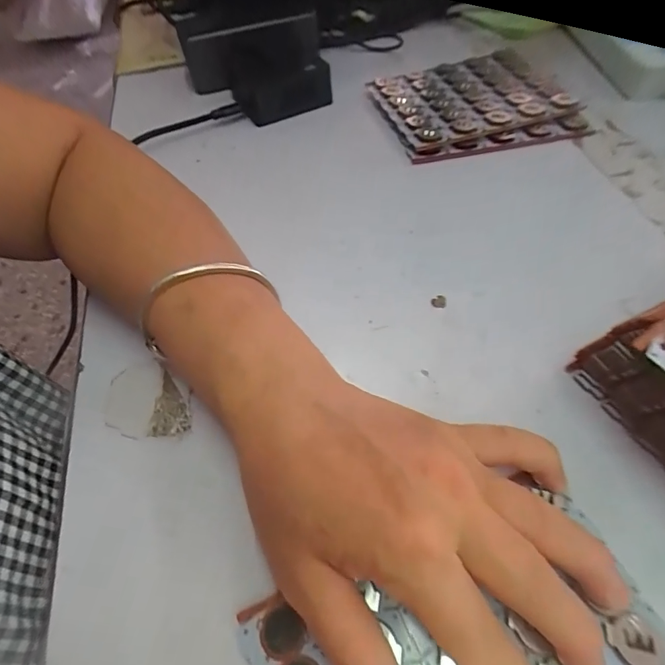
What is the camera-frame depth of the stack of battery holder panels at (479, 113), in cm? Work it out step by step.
Edge pixels: (366, 85), (593, 130)
Actual span across the view ~ 19.9 cm
Apparent span = sqrt((593 - 366)**2 + (130 - 85)**2) = 231 px
Focal length ~ 400 px
Depth = focal length * actual span / apparent span = 400 * 19.9 / 231 = 34.5 cm
